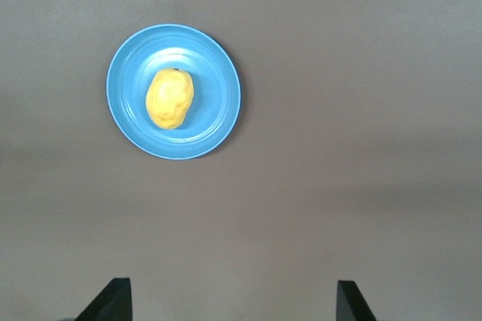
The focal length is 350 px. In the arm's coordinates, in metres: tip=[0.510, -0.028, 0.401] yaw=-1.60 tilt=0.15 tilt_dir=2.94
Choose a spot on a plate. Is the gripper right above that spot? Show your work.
Plate: pixel (156, 48)
Where the gripper would land: (257, 130)
Offset right in the image ≈ -0.149 m
Offset up in the image ≈ 0.129 m
Image right, in the arm's axes = (cos(yaw), sin(yaw)) = (cos(-1.60), sin(-1.60)) = (-0.029, -1.000)
Image up, in the arm's axes = (-sin(yaw), cos(yaw)) = (1.000, -0.029)
Move = offset right * image right + offset up * image up = -0.149 * (-0.029, -1.000) + 0.129 * (1.000, -0.029) = (0.133, 0.145) m
New position = tip + move = (0.510, -0.028) + (0.133, 0.145) = (0.643, 0.117) m
Length of the move = sqrt(0.133^2 + 0.145^2) = 0.197 m
Lined up (within 0.02 m)? 0.197 >= 0.02, so no
